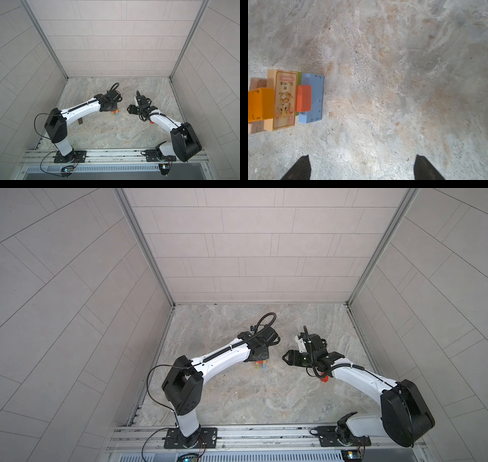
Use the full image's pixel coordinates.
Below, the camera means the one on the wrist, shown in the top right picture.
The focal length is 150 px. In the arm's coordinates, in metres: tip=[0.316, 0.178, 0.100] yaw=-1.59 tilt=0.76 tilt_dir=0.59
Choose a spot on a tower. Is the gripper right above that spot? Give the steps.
Tower: pixel (283, 100)
Going straight down, the gripper lands at: (397, 136)
Gap right in the picture ≈ -0.105 m
Gap up in the picture ≈ 0.037 m
Picture right, in the arm's axes = (cos(yaw), sin(yaw)) = (cos(-1.59), sin(-1.59)) = (-0.019, -1.000)
Picture up, in the arm's axes = (-sin(yaw), cos(yaw)) = (1.000, -0.019)
Move = gap right × picture right + gap up × picture up = -0.105 × (-0.019, -1.000) + 0.037 × (1.000, -0.019) = (0.039, 0.104) m
New position = tip + move = (0.316, 0.178) + (0.039, 0.104) = (0.355, 0.282) m
Length of the move = √(0.039² + 0.104²) = 0.111 m
Lined up (within 0.02 m)? 0.111 ≥ 0.02, so no
